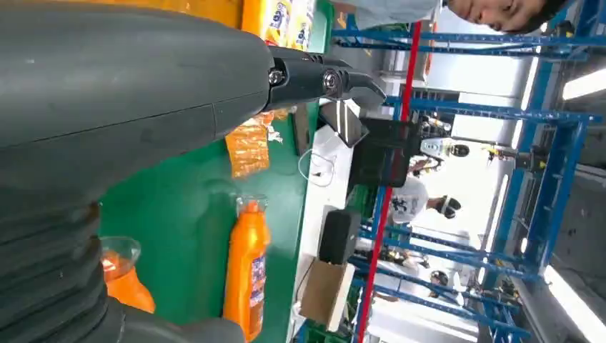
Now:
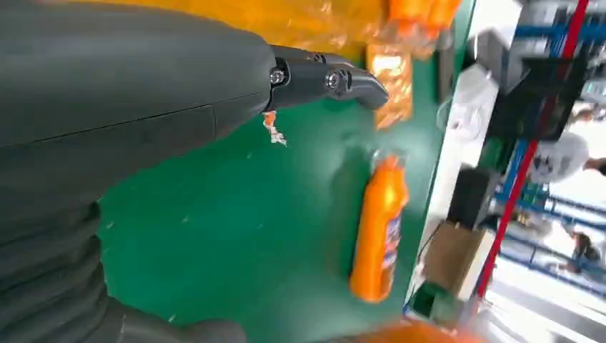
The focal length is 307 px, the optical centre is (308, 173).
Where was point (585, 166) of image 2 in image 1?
[427, 205]
